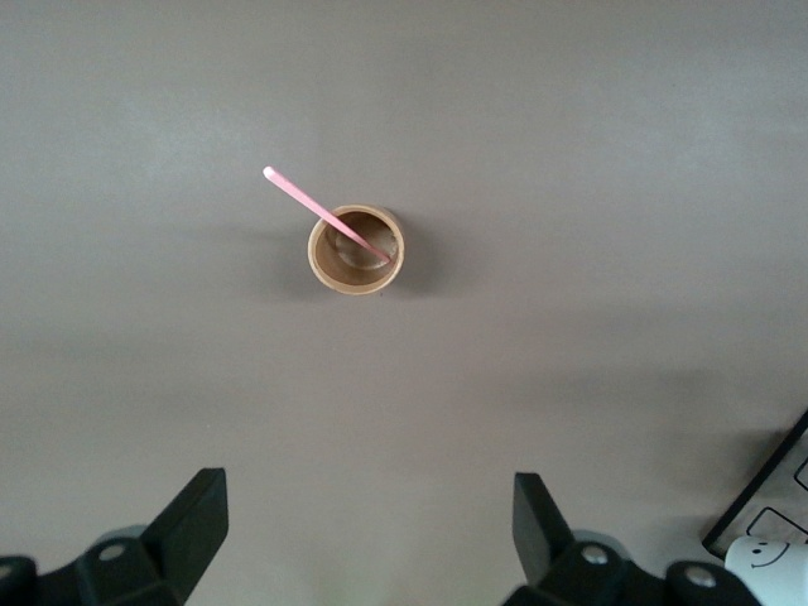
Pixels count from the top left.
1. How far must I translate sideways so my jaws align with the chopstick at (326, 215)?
5.3 cm to the left.
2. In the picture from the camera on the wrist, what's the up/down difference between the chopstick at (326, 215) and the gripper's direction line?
10.5 cm up.
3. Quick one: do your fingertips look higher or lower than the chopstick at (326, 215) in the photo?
Lower.
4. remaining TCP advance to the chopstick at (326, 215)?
25.0 cm.
